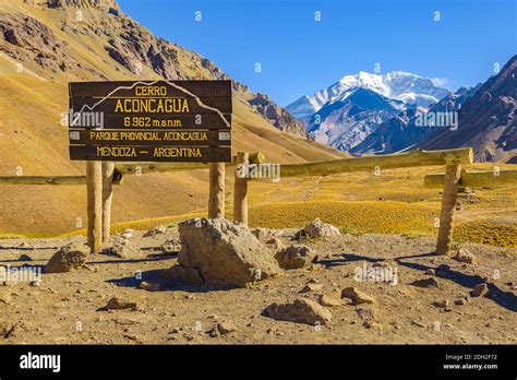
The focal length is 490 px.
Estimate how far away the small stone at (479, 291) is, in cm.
1026.6
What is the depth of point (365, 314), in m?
8.91
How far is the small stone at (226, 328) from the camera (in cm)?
822.7
